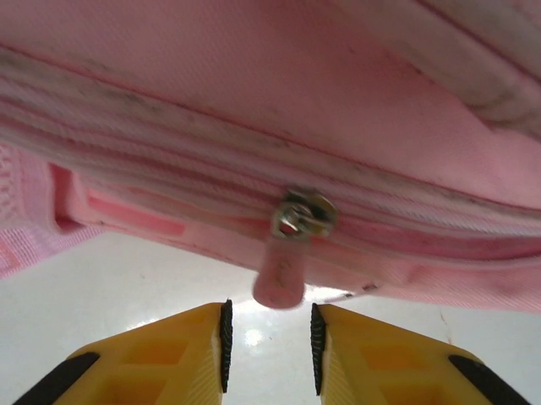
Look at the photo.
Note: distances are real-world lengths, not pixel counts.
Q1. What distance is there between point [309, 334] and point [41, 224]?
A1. Just about 5.1 in.

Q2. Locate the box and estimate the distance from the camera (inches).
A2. I can't see the box here.

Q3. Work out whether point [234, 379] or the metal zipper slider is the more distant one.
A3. Point [234, 379] is further.

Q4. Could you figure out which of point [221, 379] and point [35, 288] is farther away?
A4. Point [35, 288] lies farther out.

